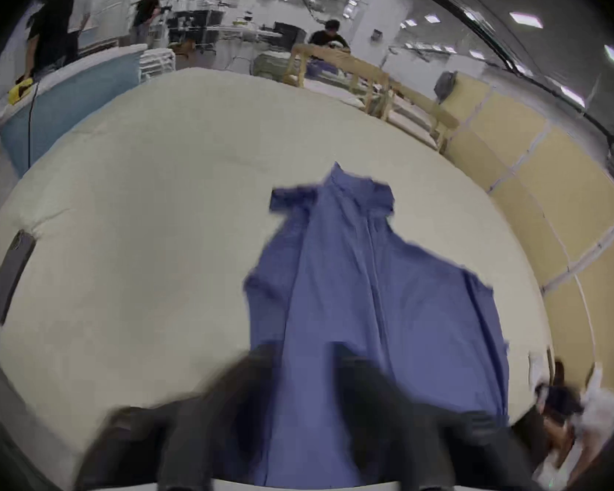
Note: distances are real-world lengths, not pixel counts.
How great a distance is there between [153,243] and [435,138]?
1.989m

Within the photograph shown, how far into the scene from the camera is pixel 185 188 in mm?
305

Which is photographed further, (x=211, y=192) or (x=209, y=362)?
(x=211, y=192)

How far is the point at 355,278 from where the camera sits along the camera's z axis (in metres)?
0.228

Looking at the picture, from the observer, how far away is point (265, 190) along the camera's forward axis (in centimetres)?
34.6

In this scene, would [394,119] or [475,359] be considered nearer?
[475,359]

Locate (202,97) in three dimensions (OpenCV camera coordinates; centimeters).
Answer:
(-37.4, -53.2, 57.1)

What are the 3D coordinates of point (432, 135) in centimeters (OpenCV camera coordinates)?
(108.9, -96.0, 145.3)

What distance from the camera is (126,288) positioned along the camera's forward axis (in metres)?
0.191

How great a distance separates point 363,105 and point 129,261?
1.592 m

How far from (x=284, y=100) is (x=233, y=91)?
217 millimetres

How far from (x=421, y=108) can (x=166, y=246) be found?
4.924 feet

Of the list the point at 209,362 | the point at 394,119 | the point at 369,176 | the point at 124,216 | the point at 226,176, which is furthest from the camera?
the point at 394,119

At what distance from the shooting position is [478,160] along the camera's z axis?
5.149 ft

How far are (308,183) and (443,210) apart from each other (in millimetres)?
393

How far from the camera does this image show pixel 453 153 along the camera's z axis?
196.6 cm

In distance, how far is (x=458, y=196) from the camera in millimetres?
617

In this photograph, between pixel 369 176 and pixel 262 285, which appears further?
pixel 369 176

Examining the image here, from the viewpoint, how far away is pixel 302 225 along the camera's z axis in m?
0.319

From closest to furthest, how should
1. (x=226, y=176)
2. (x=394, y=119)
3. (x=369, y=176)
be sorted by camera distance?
(x=226, y=176), (x=369, y=176), (x=394, y=119)

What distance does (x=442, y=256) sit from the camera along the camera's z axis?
0.378 meters

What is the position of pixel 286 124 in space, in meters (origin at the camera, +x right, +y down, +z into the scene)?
(-0.059, -0.348, 0.541)

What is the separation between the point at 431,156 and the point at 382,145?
0.359 m
